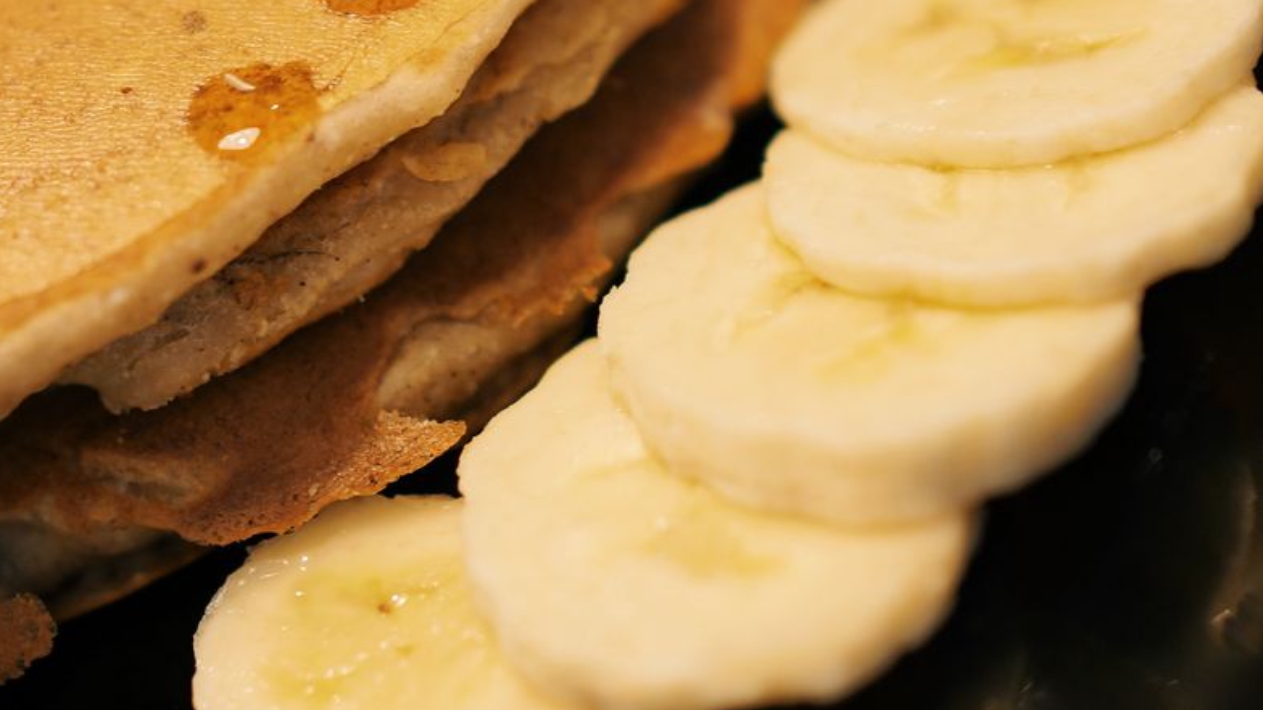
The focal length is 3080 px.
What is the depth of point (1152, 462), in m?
0.189
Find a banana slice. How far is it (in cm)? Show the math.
Pixel: (843, 375)
Edges: (604, 337), (1101, 421)
Size in the image = √((1101 - 604)² + (421 - 337)²) = 504 px
Physical size ≈ 3.1 cm
Distance from the camera = focal length · physical size / size in the image = 3080 · 3.1 / 504 = 18.9 cm
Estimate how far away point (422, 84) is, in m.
0.208
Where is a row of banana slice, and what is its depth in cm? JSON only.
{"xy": [782, 392], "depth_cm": 19.1}
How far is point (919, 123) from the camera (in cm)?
20.2
